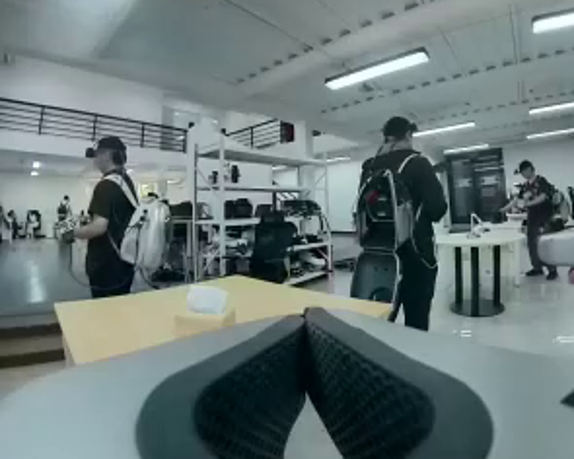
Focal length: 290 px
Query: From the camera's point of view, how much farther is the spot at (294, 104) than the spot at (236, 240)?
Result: by 1.09 meters
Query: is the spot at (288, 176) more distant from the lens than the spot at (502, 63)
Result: Yes.
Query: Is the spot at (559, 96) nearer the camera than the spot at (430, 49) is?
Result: No.
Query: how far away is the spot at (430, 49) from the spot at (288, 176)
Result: Close to 4.26 meters.
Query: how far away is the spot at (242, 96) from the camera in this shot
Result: That's 3.57 meters.
